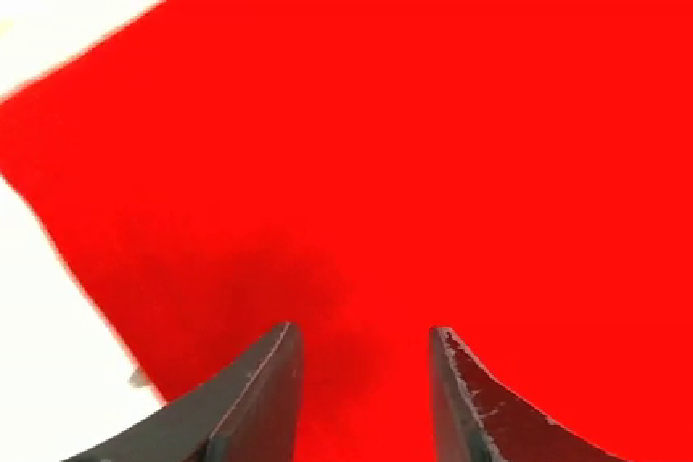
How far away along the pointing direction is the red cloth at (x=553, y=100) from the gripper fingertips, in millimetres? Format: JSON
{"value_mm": 77}
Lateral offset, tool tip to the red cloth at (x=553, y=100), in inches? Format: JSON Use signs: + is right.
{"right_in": 2.2}
